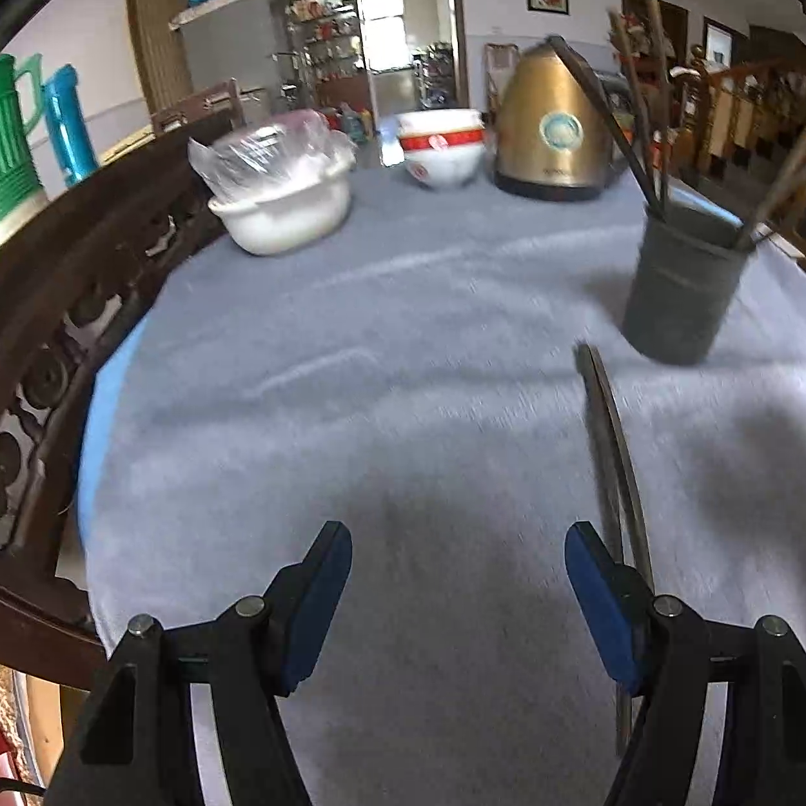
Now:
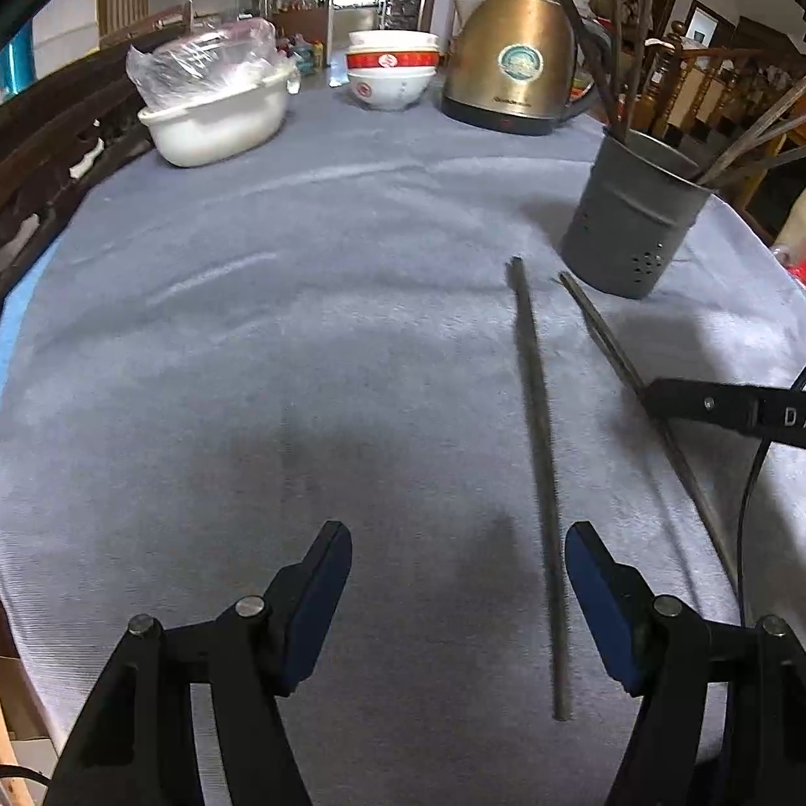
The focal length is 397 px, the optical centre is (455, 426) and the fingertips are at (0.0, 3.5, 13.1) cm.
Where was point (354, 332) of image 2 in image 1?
[441, 425]
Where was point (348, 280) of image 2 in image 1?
[431, 375]
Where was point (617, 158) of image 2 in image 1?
[661, 238]
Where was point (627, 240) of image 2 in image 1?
[678, 314]
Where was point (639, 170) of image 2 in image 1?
[682, 247]
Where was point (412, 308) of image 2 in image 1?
[492, 400]
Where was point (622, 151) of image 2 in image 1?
[664, 232]
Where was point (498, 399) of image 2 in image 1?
[573, 481]
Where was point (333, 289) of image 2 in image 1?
[419, 385]
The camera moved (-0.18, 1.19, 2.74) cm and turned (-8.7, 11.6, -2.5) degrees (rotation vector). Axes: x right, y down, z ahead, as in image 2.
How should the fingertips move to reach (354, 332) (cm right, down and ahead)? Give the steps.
In image 1: (441, 425)
Lens distortion: too large to triangulate
Depth by eye ~ 20.0 cm
Right of the camera ~ -5.3 cm
Down from the camera ~ -5.0 cm
From the fingertips = (right, down, depth) - fingertips = (-5.3, -5.0, 20.0) - (0.0, 3.5, 13.1) = (-5.3, -8.5, 6.9) cm
Between the fingers? no
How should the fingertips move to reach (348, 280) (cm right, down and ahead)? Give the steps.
In image 1: (431, 375)
Lens distortion: too large to triangulate
Depth by eye ~ 21.8 cm
Right of the camera ~ -6.3 cm
Down from the camera ~ -8.7 cm
From the fingertips = (right, down, depth) - fingertips = (-6.3, -8.7, 21.8) - (0.0, 3.5, 13.1) = (-6.3, -12.2, 8.7) cm
Between the fingers? no
